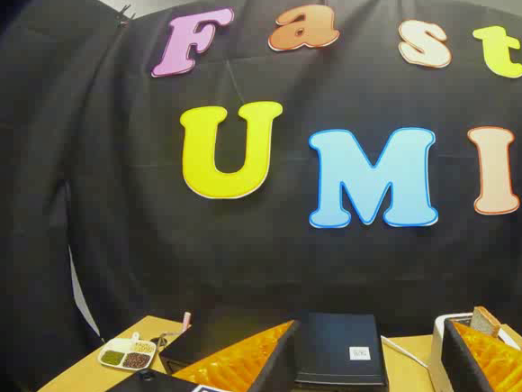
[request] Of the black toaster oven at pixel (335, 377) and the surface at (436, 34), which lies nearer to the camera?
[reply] black toaster oven at pixel (335, 377)
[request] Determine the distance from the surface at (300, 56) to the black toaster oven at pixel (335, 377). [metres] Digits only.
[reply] 0.926
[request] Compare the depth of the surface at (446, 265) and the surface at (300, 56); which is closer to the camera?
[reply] surface at (446, 265)
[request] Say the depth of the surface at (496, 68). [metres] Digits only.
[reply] 0.635
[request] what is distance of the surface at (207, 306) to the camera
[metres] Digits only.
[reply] 0.826
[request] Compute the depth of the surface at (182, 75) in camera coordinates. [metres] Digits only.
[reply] 0.911
